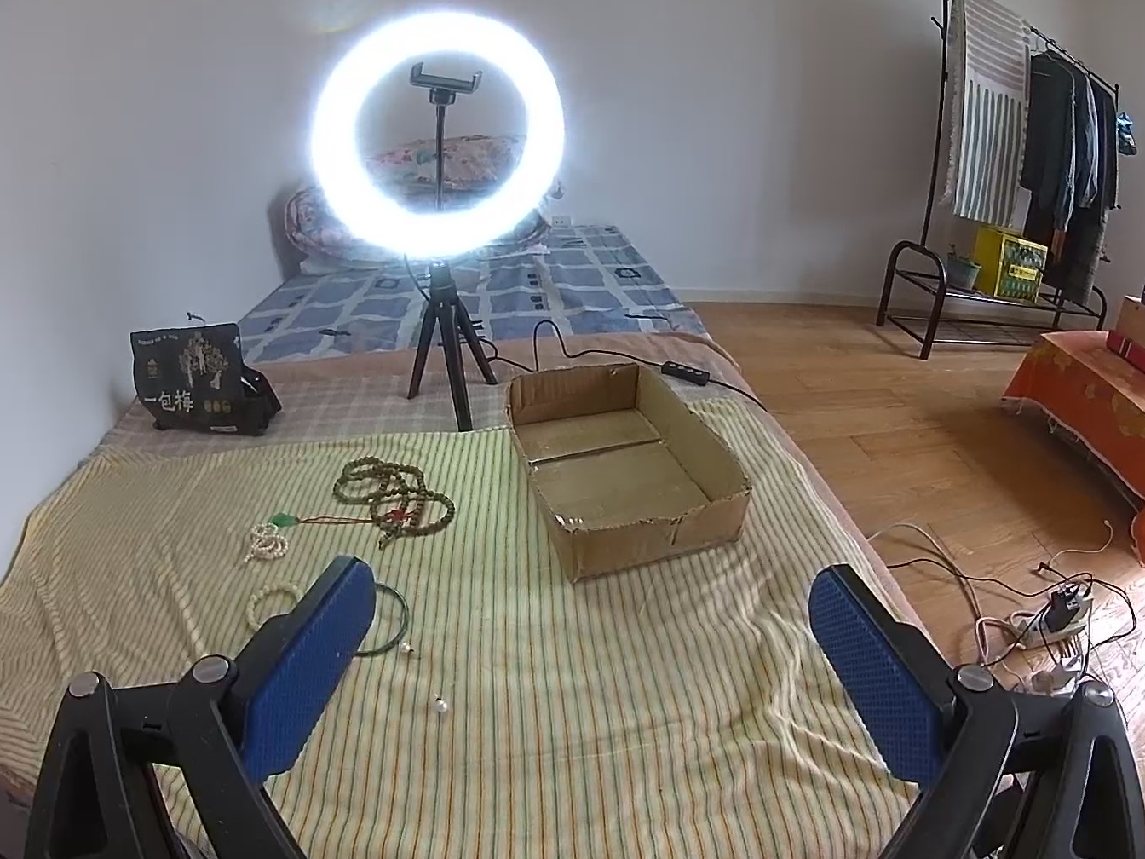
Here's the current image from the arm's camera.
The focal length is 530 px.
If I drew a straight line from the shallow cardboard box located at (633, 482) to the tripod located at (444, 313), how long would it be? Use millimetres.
Around 290 mm.

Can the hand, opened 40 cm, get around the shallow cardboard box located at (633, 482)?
Yep.

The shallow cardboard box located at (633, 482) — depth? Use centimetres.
Around 52.1 cm.

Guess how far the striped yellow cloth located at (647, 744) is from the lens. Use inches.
Around 11.4 in.

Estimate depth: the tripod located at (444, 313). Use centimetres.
Around 59.0 cm.

